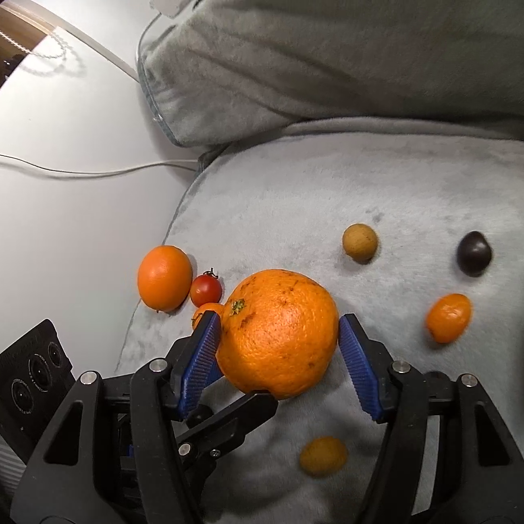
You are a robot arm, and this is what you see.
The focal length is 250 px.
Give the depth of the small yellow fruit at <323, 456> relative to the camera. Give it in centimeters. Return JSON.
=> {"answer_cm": 10.1}
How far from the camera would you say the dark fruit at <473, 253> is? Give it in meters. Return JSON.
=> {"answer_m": 0.105}
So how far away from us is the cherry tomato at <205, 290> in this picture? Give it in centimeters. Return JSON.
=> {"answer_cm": 22.1}
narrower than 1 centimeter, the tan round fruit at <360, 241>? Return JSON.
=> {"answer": false}
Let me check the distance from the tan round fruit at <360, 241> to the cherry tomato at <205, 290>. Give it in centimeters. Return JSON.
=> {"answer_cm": 14.4}
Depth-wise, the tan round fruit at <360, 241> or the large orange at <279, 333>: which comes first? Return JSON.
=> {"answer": "large orange"}
